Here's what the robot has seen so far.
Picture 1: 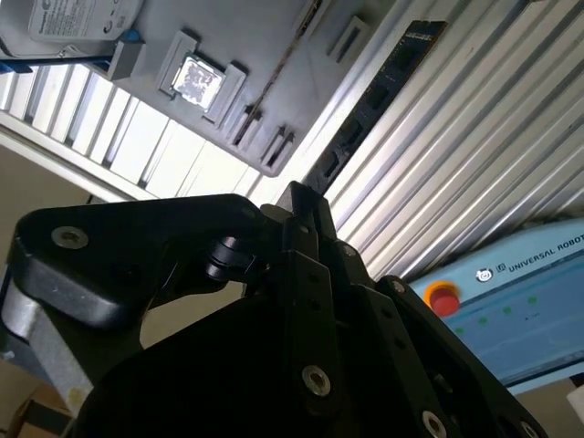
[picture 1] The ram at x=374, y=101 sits 14.1 cm from the camera.
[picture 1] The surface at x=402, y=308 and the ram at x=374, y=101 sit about 8.0 cm from each other.
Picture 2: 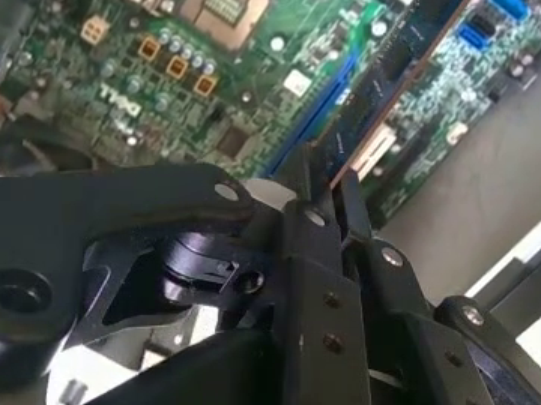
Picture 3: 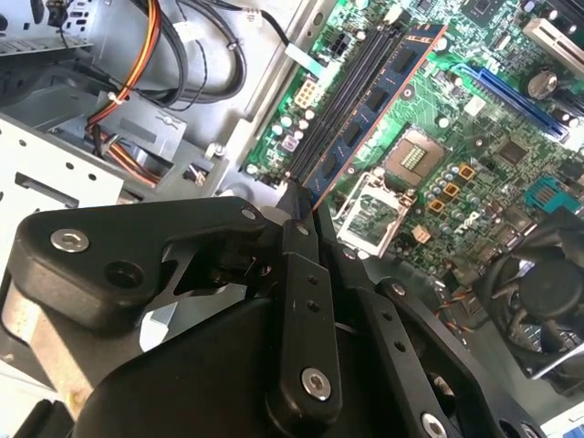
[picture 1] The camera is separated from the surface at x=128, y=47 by 28.3 cm.
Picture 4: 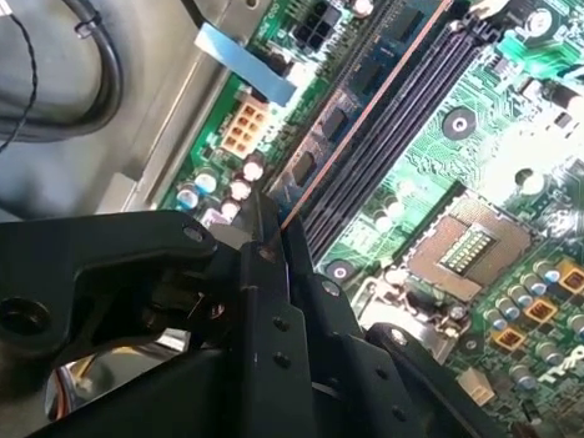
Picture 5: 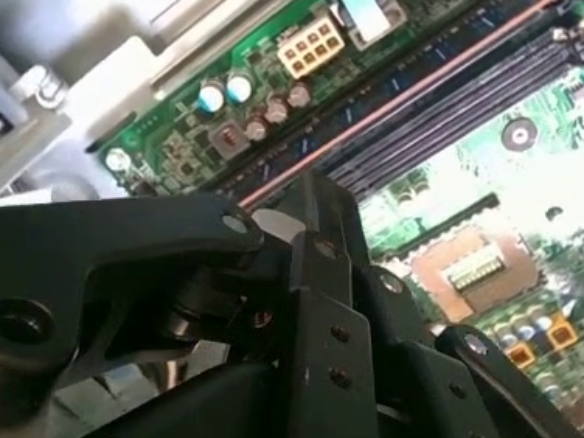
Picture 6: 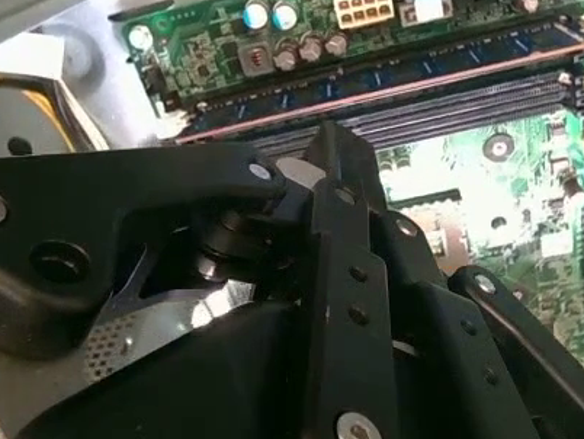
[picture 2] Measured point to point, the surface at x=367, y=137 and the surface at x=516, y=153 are 18.1 cm apart.
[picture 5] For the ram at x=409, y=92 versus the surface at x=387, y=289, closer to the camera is the surface at x=387, y=289.
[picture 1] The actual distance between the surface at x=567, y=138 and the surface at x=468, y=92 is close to 11.2 cm.
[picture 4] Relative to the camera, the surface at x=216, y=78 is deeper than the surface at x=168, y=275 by 8.0 cm.
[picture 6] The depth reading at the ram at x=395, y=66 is 18.3 cm.
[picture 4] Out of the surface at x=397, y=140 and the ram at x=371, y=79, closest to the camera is the ram at x=371, y=79.
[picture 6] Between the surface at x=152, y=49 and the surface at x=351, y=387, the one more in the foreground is the surface at x=351, y=387.
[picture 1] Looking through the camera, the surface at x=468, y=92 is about 32.3 cm away.
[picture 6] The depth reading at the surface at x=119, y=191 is 8.8 cm.
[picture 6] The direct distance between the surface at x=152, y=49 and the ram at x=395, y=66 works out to 8.7 cm.
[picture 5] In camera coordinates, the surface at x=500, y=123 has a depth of 20.5 cm.
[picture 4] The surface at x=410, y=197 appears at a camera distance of 19.8 cm.
